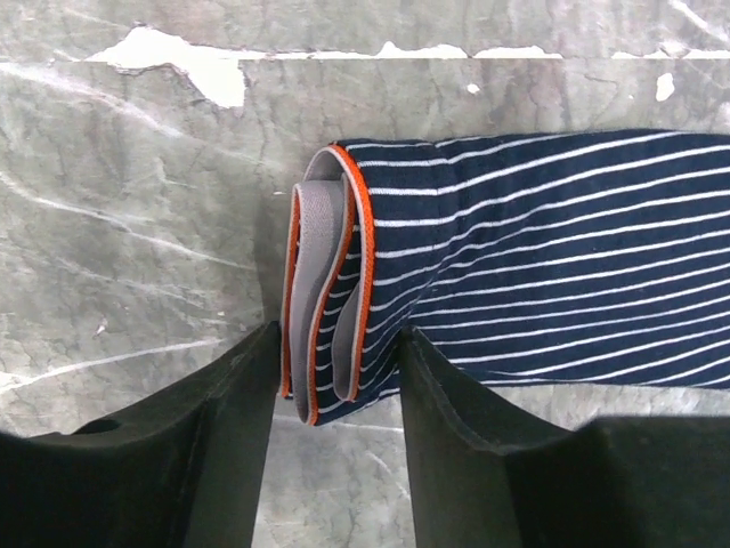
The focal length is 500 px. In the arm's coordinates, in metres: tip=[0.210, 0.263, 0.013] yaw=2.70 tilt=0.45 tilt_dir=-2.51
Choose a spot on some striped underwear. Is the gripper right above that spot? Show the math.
Striped underwear: pixel (606, 257)
Spot straight below the gripper: (335, 333)
Error right in the image: about 0.085 m
Error up in the image: about 0.018 m
Image right, in the arm's axes = (cos(yaw), sin(yaw)) = (cos(2.70), sin(2.70)) = (-0.904, 0.427)
Image up, in the arm's axes = (-sin(yaw), cos(yaw)) = (-0.427, -0.904)
Move = error right * image right + error up * image up = 0.085 * (-0.904, 0.427) + 0.018 * (-0.427, -0.904) = (-0.085, 0.020) m
New position = tip + move = (0.210, 0.263) + (-0.085, 0.020) = (0.125, 0.283) m
Distance to move = sqrt((-0.085)^2 + 0.020^2) = 0.087 m
Lined up (within 0.02 m)? 0.087 >= 0.02, so no
